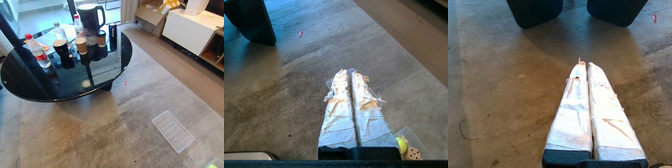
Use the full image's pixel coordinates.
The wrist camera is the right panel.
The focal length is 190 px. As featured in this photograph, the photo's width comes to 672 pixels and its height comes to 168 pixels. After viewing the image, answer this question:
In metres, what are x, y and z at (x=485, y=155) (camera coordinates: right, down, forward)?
(-0.255, 0.246, 0.669)

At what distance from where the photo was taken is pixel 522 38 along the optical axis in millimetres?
917

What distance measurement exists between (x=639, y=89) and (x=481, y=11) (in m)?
0.875

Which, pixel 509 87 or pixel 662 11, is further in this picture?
pixel 662 11

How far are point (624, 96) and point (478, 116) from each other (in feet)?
1.910

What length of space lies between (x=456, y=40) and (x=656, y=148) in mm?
972

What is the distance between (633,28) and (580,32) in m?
0.279

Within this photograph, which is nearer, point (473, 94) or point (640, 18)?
point (473, 94)

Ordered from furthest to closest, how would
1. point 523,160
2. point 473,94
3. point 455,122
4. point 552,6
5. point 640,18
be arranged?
point 640,18 → point 552,6 → point 473,94 → point 455,122 → point 523,160

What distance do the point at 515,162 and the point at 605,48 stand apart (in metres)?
0.620

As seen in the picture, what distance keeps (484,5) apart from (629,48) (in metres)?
0.787

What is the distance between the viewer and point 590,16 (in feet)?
3.269

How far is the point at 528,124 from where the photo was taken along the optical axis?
722 millimetres

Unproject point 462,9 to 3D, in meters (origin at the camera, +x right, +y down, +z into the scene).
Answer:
(-0.511, -0.389, 1.004)

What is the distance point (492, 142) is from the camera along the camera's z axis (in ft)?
2.259

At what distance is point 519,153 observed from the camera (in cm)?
67.3

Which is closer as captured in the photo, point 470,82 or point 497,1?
point 470,82

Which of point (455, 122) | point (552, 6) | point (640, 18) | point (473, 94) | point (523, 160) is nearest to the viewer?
point (523, 160)

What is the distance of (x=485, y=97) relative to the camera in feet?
2.523

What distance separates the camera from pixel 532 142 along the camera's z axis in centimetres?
69.0

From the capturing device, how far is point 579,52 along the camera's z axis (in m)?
0.881

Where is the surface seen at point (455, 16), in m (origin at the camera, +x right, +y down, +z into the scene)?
(-0.532, -0.344, 0.979)

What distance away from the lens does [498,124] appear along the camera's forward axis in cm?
71.9
